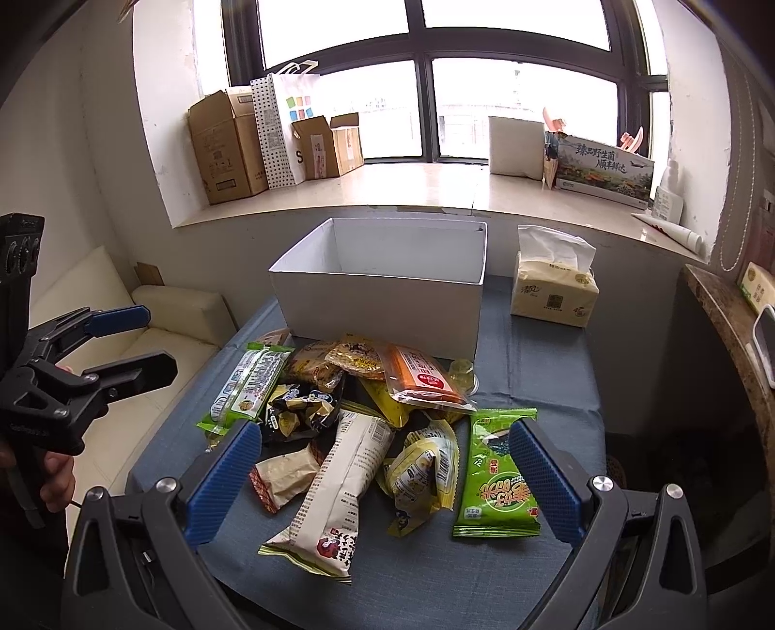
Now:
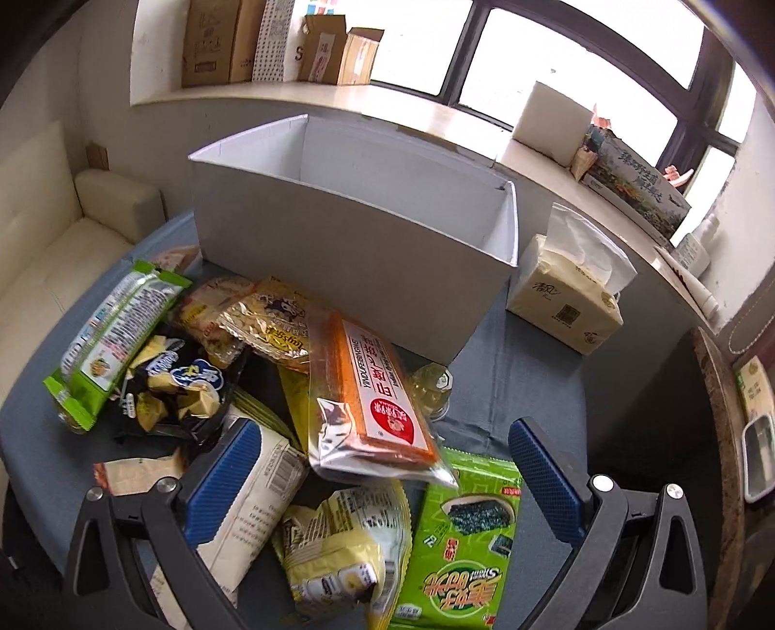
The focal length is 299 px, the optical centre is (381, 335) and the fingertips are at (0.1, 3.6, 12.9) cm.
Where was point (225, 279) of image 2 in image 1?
[314, 344]
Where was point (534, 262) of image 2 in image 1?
[517, 273]
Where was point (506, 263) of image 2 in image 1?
[479, 284]
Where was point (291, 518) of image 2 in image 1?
[387, 463]
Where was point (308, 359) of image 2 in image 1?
[382, 370]
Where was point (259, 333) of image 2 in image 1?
[350, 362]
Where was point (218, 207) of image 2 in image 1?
[296, 300]
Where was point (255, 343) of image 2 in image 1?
[350, 367]
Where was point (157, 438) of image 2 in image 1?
[292, 442]
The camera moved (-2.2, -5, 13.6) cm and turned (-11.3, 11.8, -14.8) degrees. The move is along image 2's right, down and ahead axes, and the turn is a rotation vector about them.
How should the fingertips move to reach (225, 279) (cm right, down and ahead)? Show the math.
In image 1: (314, 344)
Lens distortion: too large to triangulate
Depth ≈ 25.0 cm
Right of the camera ≈ -14.7 cm
Down from the camera ≈ -5.3 cm
Offset = (right, down, depth) - fingertips = (-14.7, -5.3, 25.0) - (0.1, 3.6, 12.9) = (-14.8, -8.9, 12.1) cm
If I closed now, would that point be between the fingertips? no
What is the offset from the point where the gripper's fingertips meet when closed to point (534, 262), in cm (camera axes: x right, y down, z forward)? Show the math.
In image 1: (517, 273)
Lens distortion: noticeable, but triangulation still works here
Corrected for the turn = (517, 273) rotated by (11.3, -11.8, 14.8) degrees = (471, 245)
Disparity in x = 471 - 534 = -63 px
Pixels from centre = 471 - 381 = 90 px
Depth = (focal length · move right - pixels from centre · move ahead) / disparity = (299 · (-2.2) - 90 · 13.6) / (-63) = (-657.8 - 1224) / (-63) = -1881.8 / (-63) = 29.9 cm
Right of the camera ≈ 17.4 cm
Down from the camera ≈ -8.2 cm
Offset = (right, down, depth) - fingertips = (17.4, -8.2, 29.9) - (0.1, 3.6, 12.9) = (17.3, -11.8, 17.0) cm
If I closed now, would that point be between the fingertips? no
